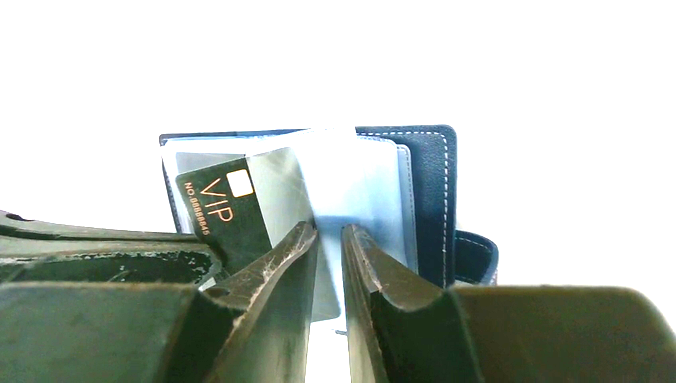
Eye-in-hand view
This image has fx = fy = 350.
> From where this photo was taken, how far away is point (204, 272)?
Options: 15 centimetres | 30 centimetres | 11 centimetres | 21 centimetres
15 centimetres
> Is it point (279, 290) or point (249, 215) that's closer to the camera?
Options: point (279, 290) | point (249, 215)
point (279, 290)
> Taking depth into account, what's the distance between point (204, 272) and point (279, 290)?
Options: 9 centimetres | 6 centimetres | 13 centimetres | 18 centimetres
9 centimetres
